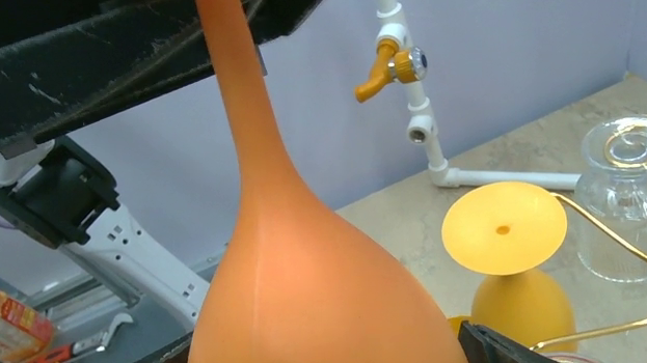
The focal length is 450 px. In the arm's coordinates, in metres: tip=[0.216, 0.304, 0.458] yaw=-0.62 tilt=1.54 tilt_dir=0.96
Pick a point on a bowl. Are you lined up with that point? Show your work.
Bowl: pixel (326, 330)
Where the gripper would land if lowered straight down: below the picture
Offset right in the picture: about 0.016 m
Offset up in the picture: about -0.038 m (measured in the arm's xy plane; from this camera angle, the point appears above the landing spot)
Picture right, in the arm's axes = (cos(yaw), sin(yaw)) = (cos(-0.62), sin(-0.62)) = (0.814, -0.581)
Picture up, in the arm's axes = (-sin(yaw), cos(yaw)) = (0.581, 0.814)
Move = offset right * picture right + offset up * picture up = 0.016 * (0.814, -0.581) + (-0.038) * (0.581, 0.814) = (-0.009, -0.040) m
Target = tip + move = (0.216, 0.304) + (-0.009, -0.040) = (0.207, 0.264) m
Distance to move = sqrt((-0.009)^2 + (-0.040)^2) = 0.041 m
Lined up (within 0.02 m)? 0.041 >= 0.02, so no
